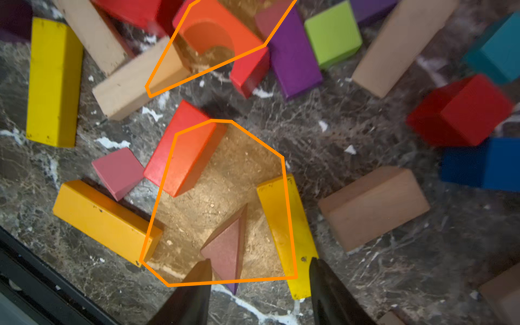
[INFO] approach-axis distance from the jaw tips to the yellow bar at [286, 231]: 43 millimeters.
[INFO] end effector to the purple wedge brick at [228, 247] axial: 30 millimeters.
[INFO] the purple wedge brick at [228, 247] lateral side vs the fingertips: Left.
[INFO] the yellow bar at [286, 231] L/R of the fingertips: Right.
